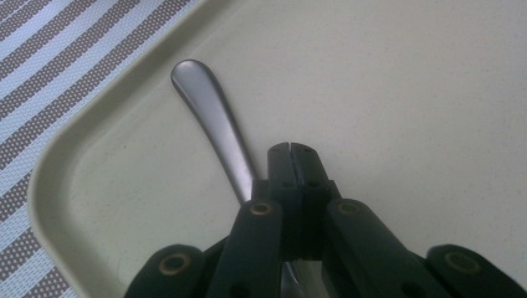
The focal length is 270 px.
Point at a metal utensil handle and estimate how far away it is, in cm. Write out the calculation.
Position in the image: (204, 106)
Edges: (206, 136), (234, 120)
Size in pixels = sqrt((234 - 206)^2 + (136 - 120)^2) = 32 px
Actual size: about 1.5 cm
Distance = focal length * actual size / size in pixels = 270 * 1.5 / 32 = 12.7 cm
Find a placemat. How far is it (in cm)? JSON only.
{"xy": [36, 61], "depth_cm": 14.6}
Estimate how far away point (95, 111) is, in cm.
12.2
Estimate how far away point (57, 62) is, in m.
0.144
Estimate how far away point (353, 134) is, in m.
0.120
